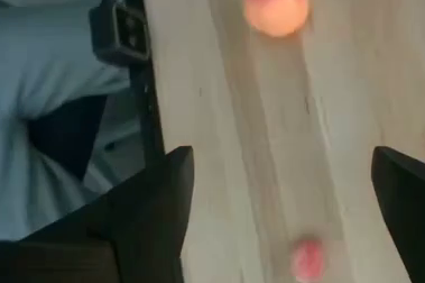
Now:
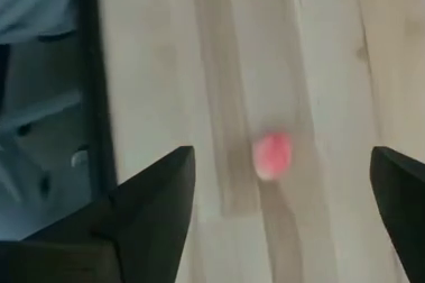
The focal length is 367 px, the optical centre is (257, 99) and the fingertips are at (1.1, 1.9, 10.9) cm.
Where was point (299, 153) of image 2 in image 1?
[332, 259]
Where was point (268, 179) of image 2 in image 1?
out of view
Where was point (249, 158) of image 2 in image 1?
[289, 266]
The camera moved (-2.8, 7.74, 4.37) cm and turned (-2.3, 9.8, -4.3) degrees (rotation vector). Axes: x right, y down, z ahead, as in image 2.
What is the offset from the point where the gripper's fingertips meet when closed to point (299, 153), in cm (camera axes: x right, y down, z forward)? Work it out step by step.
In image 1: (332, 259)
Lens distortion: small
Without the rotation = (332, 259) rotated by (2.3, -9.8, 4.3) degrees = (256, 242)
Disparity in y = 242 - 153 = 89 px
Pixels from centre = 242 - 99 = 143 px
Depth = (focal length · move down - pixels from centre · move ahead) / disparity = (367 · 7.74 - 143 · 4.37) / 89 = (2840.58 - 624.91) / 89 = 2215.67 / 89 = 24.9 cm
Right of the camera = (x - centre x) · depth / focal length = (299 - 257) · 24.9 / 367 = 2.8 cm
Down from the camera = (y - centre y) · depth / focal length = (153 - 99) · 24.9 / 367 = 3.7 cm
Offset = (right, down, depth) - fingertips = (2.8, 3.7, 24.9) - (1.1, 1.9, 10.9) = (1.7, 1.8, 14.0) cm
Between the fingers? no
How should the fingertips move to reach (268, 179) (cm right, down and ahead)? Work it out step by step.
In image 1: out of view, so can't triangulate
Depth ≈ 23.5 cm
Right of the camera = (x - centre x) · depth / focal length = (268 - 257) · 23.5 / 367 = 0.7 cm
Down from the camera = (y - centre y) · depth / focal length = (179 - 99) · 23.5 / 367 = 5.1 cm
Offset = (right, down, depth) - fingertips = (0.7, 5.1, 23.5) - (1.1, 1.9, 10.9) = (-0.4, 3.2, 12.6) cm
Between the fingers? no
